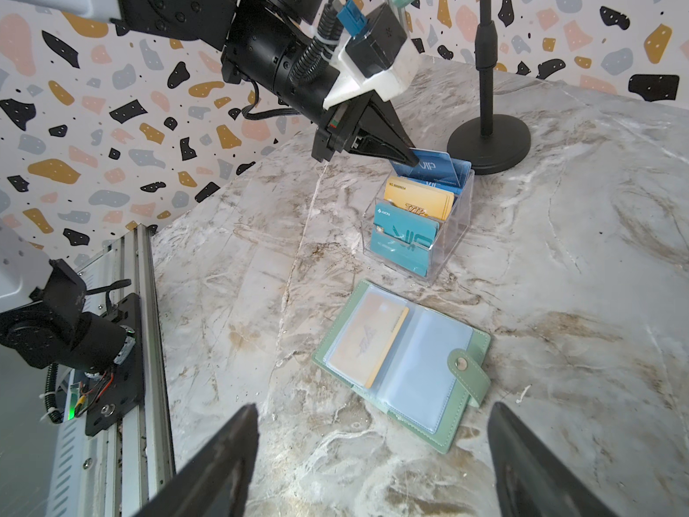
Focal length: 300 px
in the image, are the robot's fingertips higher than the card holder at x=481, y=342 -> No.
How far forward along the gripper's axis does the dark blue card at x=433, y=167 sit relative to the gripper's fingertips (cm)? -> 29.1 cm.
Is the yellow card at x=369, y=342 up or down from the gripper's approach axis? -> Down.
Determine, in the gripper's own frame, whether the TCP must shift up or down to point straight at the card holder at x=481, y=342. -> Down.
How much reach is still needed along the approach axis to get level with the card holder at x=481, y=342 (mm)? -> 147 mm.
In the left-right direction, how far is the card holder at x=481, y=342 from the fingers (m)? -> Right: 0.103 m.
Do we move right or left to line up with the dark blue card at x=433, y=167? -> Right.
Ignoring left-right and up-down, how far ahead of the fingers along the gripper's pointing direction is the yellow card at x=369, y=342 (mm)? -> 170 mm.
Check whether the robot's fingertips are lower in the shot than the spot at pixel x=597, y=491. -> No.
